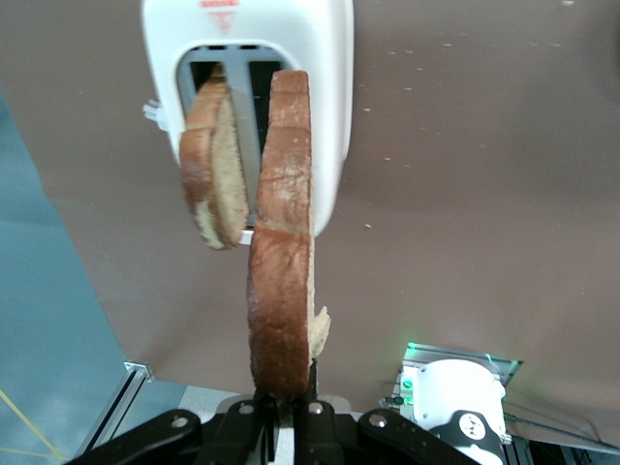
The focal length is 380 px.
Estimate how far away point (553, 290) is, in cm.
53.4
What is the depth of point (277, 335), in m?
0.113
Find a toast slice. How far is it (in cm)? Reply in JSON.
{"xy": [281, 243], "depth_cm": 11.6}
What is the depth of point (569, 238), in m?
0.479
